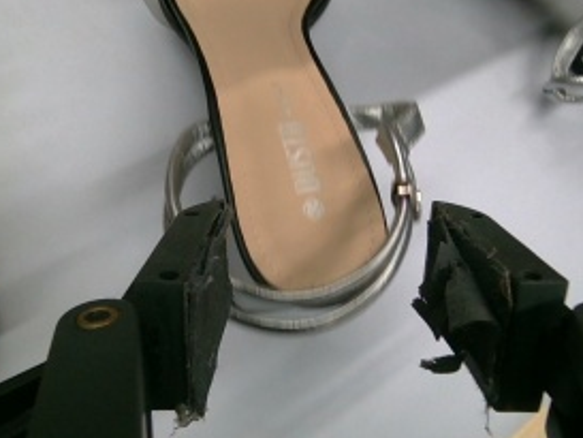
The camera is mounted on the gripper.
Operator: Work out how far point (560, 90) is from the camera's viewpoint.
Robot: Approximately 25.8 cm.
Operator: Checking: how far is point (176, 131) from my camera right now?
Robot: It's 21.0 cm away.
Operator: Camera-to-point (502, 421) range?
Robot: Somewhere near 20.1 cm.
Operator: For this image, determine the depth of point (485, 22).
Robot: Depth: 27.4 cm.
Operator: Could you check which is nearer to the camera, point (101, 424) or point (231, 22)?
Robot: Should be point (101, 424).
Operator: depth from camera for point (197, 92)
Robot: Its depth is about 21.8 cm.
Operator: Compute the norm of the vector from point (231, 22) to point (197, 92).
Robot: Around 4.0 cm, point to point.
